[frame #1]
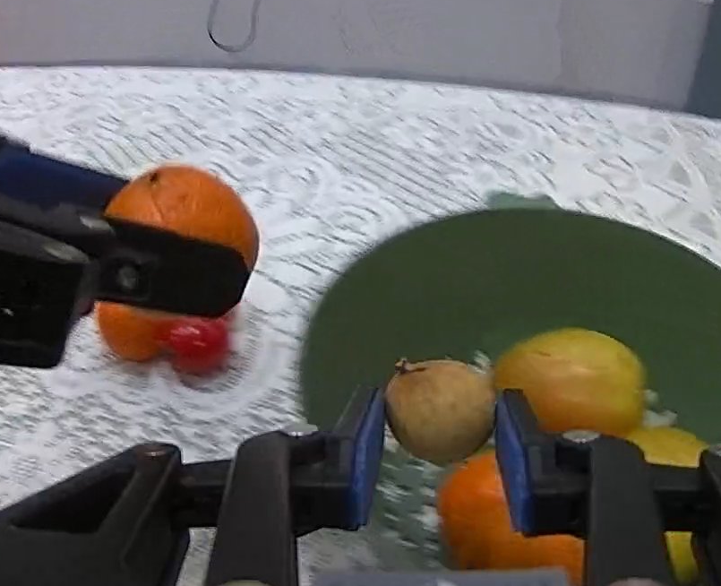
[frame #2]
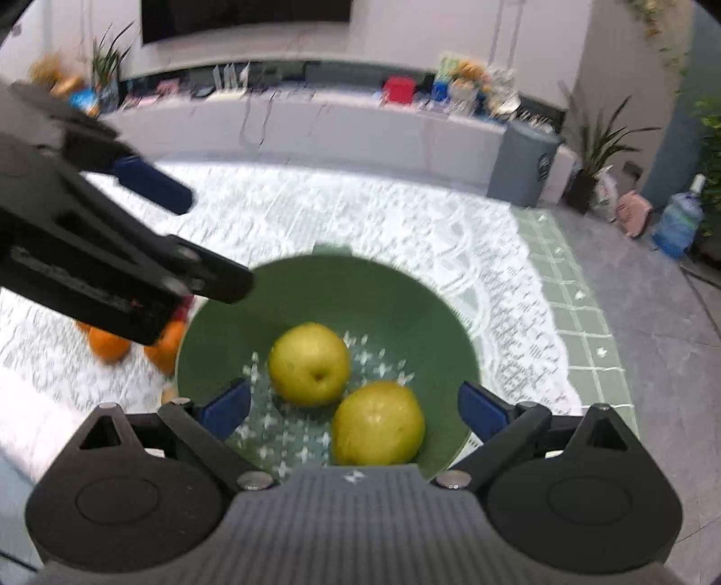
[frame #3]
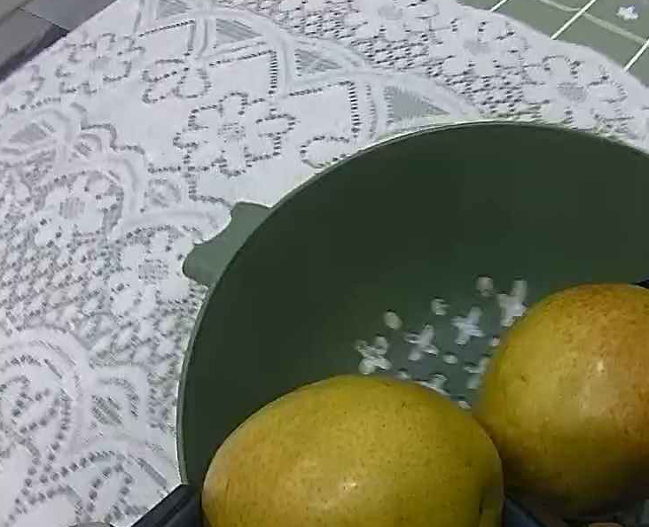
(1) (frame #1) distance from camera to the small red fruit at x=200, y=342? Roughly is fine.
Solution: 32 cm
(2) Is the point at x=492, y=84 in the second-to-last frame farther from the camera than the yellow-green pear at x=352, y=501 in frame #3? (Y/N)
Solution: Y
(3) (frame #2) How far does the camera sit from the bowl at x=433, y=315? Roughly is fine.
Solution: 25 cm
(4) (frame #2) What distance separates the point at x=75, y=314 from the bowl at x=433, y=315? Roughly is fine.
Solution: 23 cm
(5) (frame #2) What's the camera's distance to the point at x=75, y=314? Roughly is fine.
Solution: 6 cm
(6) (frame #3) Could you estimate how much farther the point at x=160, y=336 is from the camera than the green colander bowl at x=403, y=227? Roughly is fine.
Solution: 4 cm
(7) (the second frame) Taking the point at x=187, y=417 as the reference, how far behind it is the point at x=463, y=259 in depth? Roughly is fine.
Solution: 34 cm
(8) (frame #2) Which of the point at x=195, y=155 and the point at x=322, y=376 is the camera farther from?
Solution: The point at x=195, y=155
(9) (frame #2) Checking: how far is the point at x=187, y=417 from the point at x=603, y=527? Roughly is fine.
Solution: 10 cm
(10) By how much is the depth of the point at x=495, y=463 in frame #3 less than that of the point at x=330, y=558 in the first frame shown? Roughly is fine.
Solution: 13 cm
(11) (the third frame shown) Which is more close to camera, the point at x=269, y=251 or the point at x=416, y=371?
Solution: The point at x=269, y=251
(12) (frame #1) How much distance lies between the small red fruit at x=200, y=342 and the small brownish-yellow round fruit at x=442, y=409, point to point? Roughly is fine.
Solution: 21 cm
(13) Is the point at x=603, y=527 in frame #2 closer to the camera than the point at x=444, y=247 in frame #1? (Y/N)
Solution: Y
